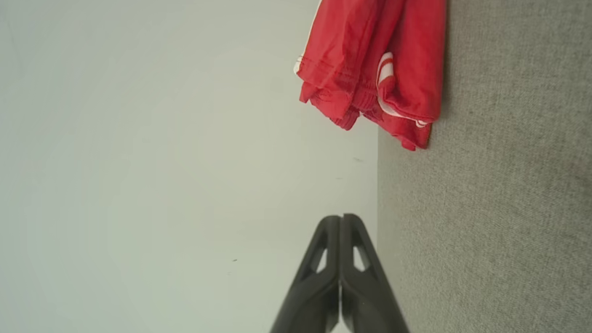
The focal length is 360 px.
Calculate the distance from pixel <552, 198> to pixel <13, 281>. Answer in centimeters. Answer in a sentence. The 3D distance between pixel <552, 198> and pixel <13, 281> comes to 83.3cm.
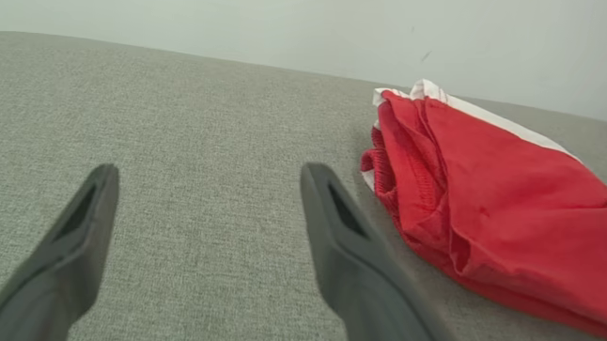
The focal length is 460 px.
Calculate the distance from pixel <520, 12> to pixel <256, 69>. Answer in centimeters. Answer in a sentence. The 3D distance between pixel <520, 12> and pixel <256, 69> comes to 40.2cm.
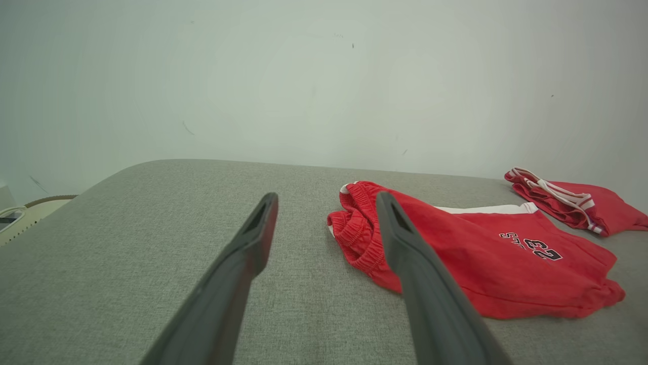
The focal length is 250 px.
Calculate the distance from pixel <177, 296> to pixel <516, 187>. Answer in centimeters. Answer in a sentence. The 3D distance between pixel <177, 296> and pixel <516, 187> comes to 54.8cm.
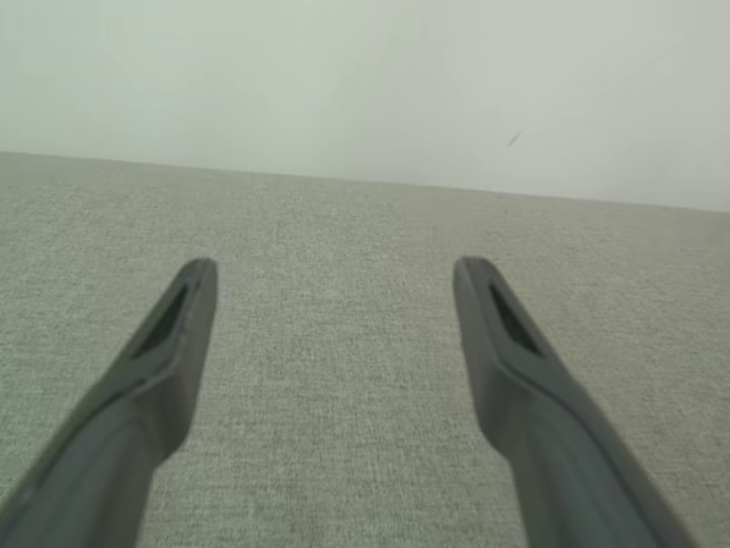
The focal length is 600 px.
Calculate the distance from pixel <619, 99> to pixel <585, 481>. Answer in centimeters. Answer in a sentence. The 3D distance between pixel <619, 99> and pixel <585, 481> comes to 61.1cm.
